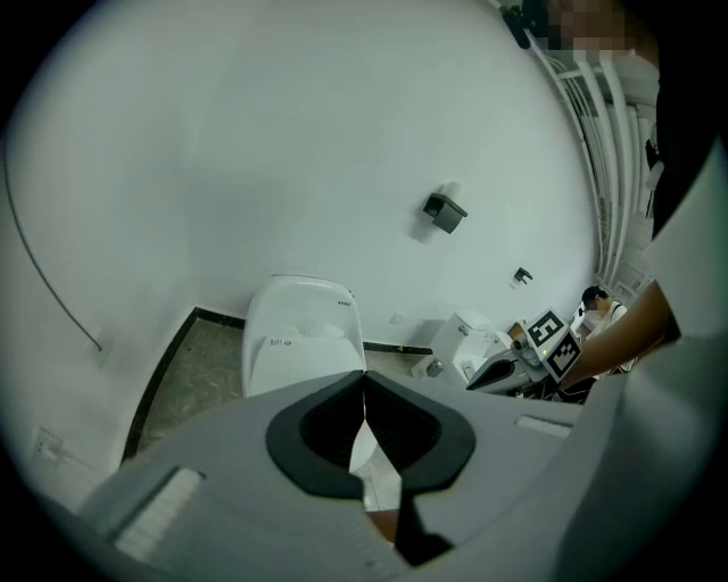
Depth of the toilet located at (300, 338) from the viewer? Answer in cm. 54.9 cm, roughly.
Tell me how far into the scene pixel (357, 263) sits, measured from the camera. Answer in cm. Its depth is about 86.6 cm.
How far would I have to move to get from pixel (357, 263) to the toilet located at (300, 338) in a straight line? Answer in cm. About 47.0 cm.
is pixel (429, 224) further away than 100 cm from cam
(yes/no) no
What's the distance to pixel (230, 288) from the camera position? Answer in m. Approximately 0.785 m.
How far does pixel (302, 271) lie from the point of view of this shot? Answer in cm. Estimated at 82.7 cm.
